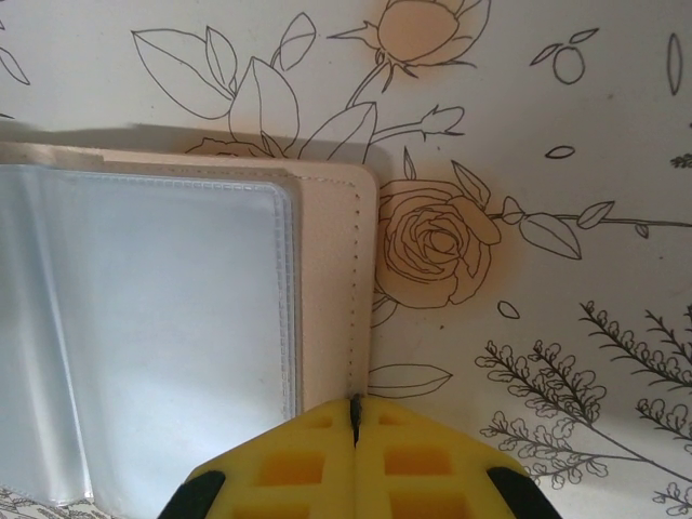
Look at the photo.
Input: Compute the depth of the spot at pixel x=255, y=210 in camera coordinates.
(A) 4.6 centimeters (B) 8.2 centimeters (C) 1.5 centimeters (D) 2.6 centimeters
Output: B
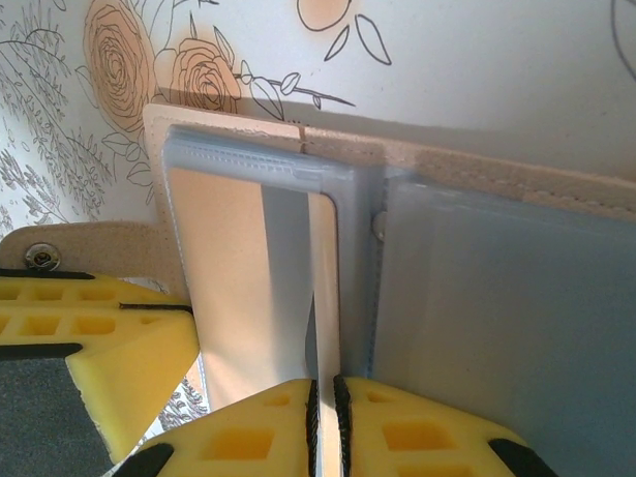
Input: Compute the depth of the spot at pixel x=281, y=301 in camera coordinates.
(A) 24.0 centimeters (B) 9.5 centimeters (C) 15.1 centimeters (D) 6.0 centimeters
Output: B
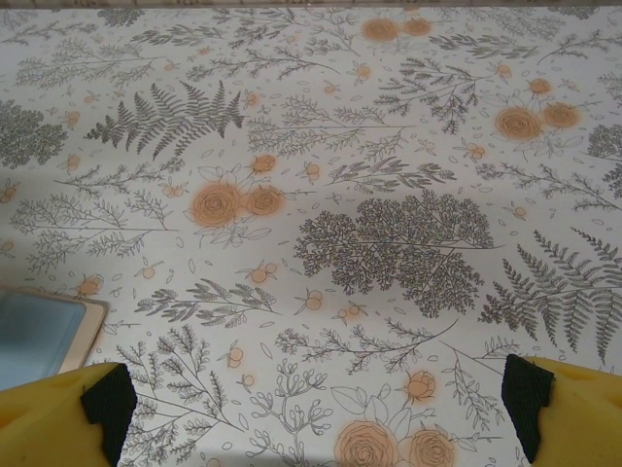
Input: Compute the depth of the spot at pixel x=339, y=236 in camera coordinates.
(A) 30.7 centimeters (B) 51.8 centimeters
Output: A
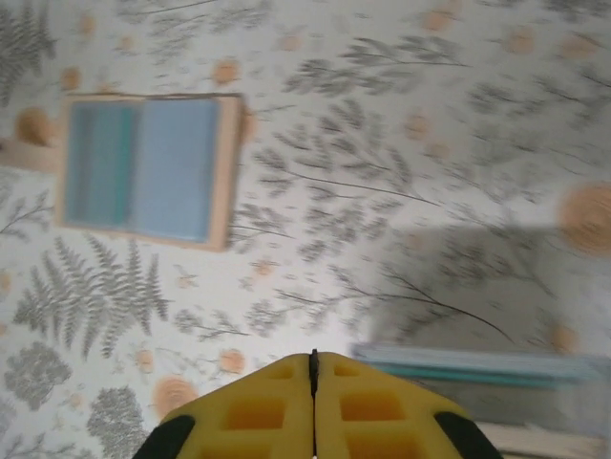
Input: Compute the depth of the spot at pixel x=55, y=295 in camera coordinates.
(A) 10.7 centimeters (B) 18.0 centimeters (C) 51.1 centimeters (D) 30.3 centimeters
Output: D
